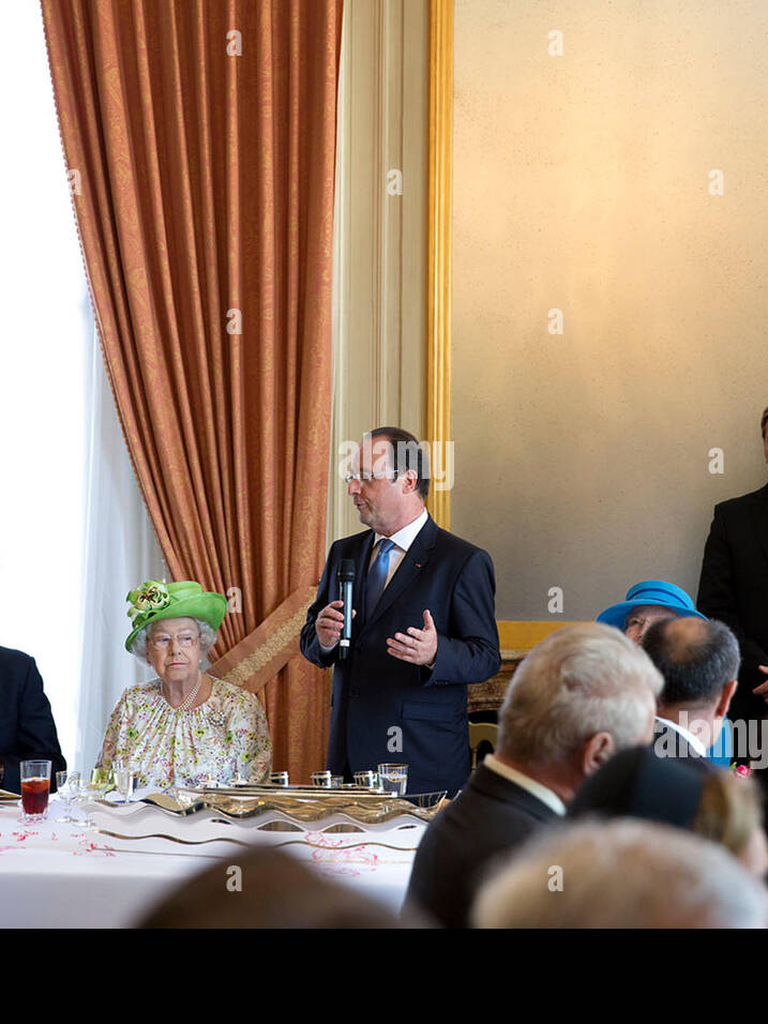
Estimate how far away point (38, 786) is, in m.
3.488
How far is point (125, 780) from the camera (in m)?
3.559
